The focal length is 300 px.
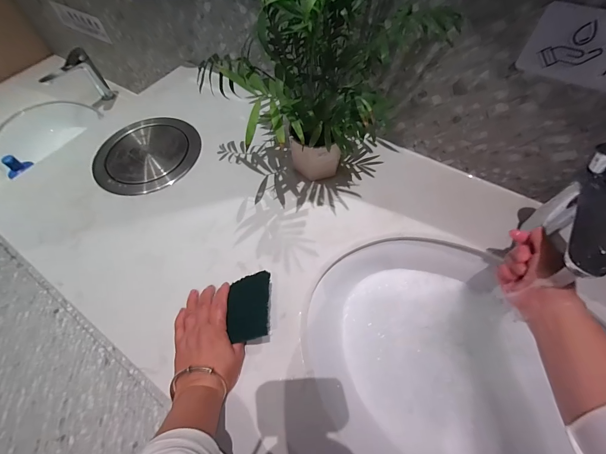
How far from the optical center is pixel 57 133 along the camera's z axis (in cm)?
117.6

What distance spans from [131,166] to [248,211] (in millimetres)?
286

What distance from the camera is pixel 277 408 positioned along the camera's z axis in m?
0.39

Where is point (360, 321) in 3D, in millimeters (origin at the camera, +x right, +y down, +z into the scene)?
(103, 169, 526)

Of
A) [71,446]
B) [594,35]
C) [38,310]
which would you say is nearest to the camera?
[594,35]

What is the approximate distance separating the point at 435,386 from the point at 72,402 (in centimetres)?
131.7

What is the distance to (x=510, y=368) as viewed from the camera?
0.49 metres

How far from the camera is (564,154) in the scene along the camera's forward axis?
0.46 meters

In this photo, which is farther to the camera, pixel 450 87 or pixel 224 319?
pixel 450 87

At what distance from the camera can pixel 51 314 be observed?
1.23 m

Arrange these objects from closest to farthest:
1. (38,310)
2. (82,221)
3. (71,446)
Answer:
(82,221)
(71,446)
(38,310)

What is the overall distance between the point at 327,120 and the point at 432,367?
1.450ft

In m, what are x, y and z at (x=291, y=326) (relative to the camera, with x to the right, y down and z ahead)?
(-0.017, 0.152, 0.450)

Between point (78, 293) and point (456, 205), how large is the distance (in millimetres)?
669

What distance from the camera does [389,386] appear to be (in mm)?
478

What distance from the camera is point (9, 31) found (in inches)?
51.31

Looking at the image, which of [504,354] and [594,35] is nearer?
[594,35]

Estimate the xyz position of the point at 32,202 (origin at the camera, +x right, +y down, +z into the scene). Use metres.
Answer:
(-0.569, -0.051, 0.622)

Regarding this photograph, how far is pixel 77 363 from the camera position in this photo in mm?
1172

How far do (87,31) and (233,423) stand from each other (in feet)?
4.26

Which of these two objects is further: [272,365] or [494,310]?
[494,310]

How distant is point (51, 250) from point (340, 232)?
510mm

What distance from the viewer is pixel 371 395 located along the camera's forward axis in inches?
18.50
